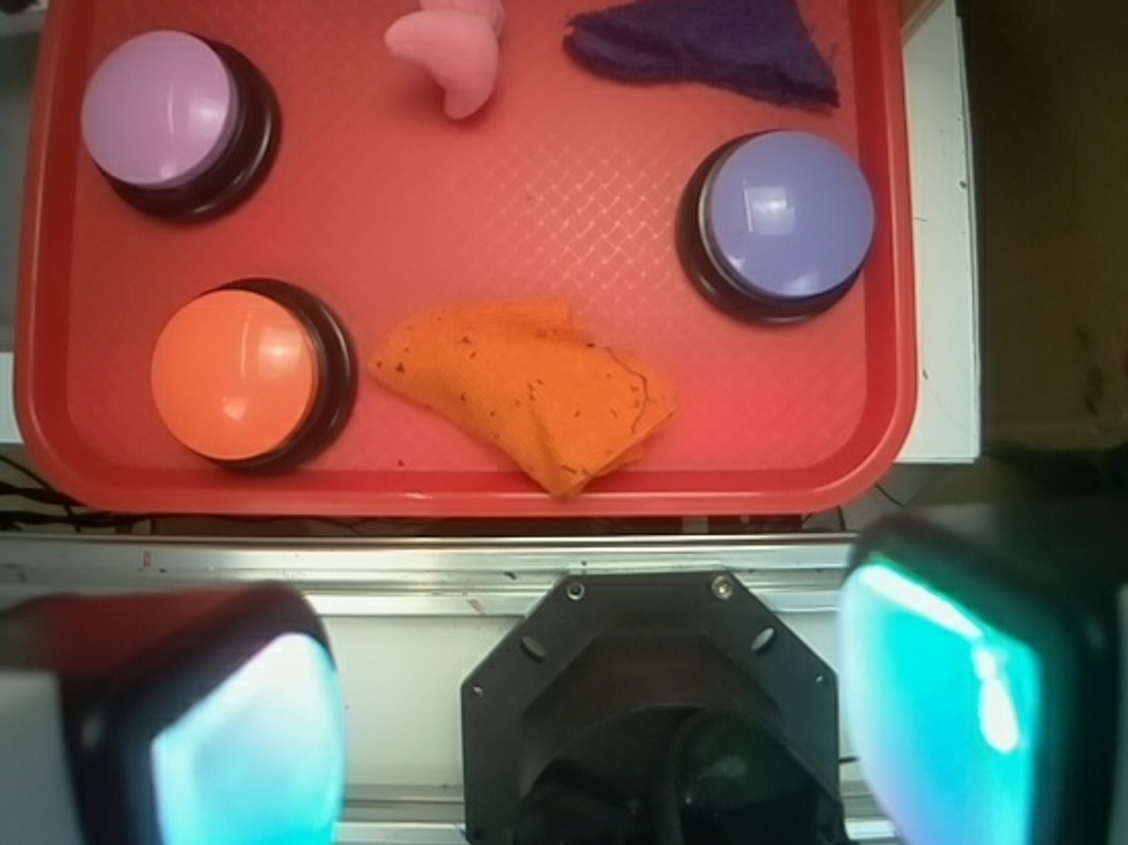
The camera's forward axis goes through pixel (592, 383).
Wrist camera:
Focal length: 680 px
Give the small pink plush toy's coordinates in the camera frame, in millimetres, with axes x right, y down, z forward. [-58, -144, 272]
